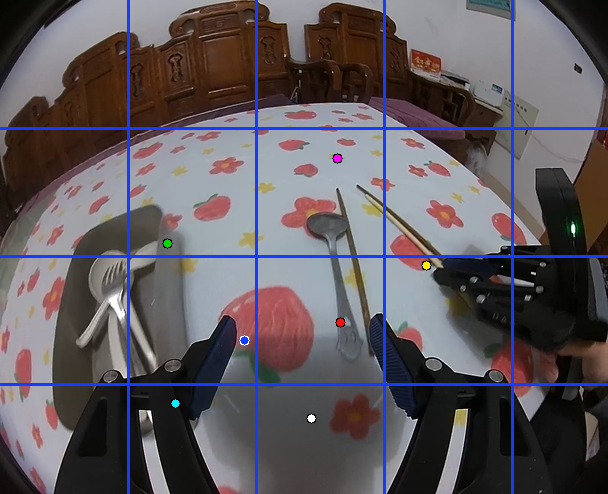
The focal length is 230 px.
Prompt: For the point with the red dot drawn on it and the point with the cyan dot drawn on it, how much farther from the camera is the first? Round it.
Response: About 13 cm

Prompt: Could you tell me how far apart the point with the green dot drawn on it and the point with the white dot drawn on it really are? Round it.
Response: About 19 cm

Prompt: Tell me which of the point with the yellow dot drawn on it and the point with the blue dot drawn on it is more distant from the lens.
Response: The point with the yellow dot drawn on it

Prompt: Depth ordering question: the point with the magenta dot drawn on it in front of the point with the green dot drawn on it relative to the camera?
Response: No

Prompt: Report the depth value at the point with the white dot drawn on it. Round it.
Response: About 14 cm

